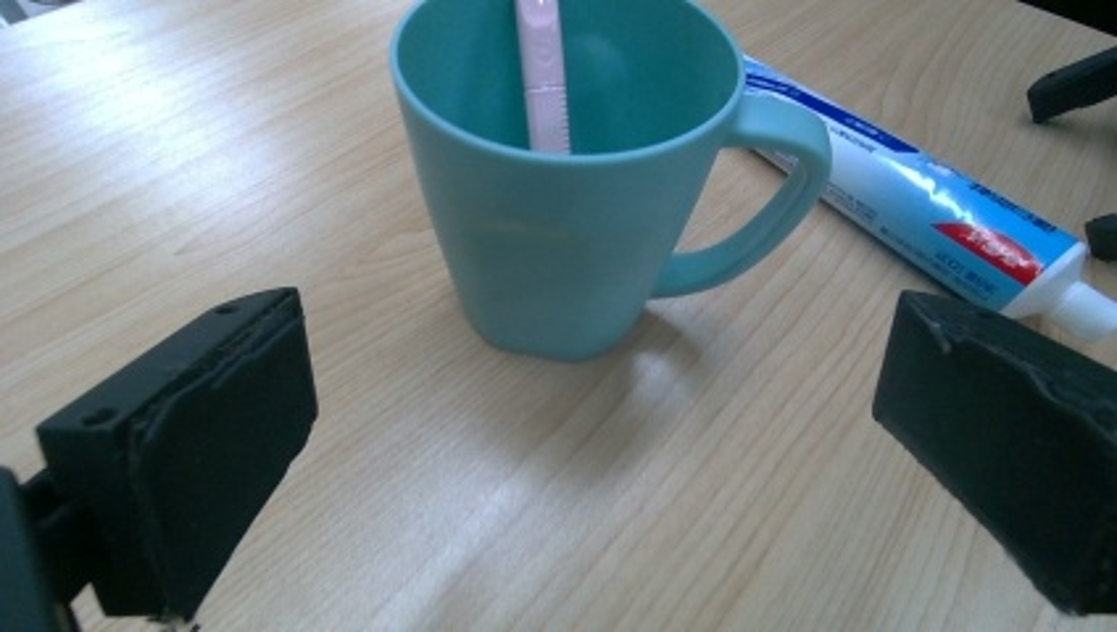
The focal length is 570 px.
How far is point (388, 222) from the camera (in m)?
0.239
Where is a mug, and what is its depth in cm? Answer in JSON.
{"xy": [580, 198], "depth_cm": 12.7}
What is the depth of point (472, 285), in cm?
17.7
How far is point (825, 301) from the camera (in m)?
0.228
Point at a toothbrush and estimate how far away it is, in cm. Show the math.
Position in the image: (544, 72)
Edge pixels: (522, 79), (564, 75)
Size in the image = sqrt((564 - 522)**2 + (79 - 75)**2) = 42 px
True size ~ 1.2 cm
Depth = focal length * true size / size in the image = 570 * 1.2 / 42 = 16.3 cm
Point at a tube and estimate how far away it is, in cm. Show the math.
Position in the image: (920, 209)
Edge pixels: (898, 253), (947, 165)
Size in the image = sqrt((947 - 898)**2 + (253 - 165)**2) = 101 px
True size ~ 3.8 cm
Depth = focal length * true size / size in the image = 570 * 3.8 / 101 = 21.4 cm
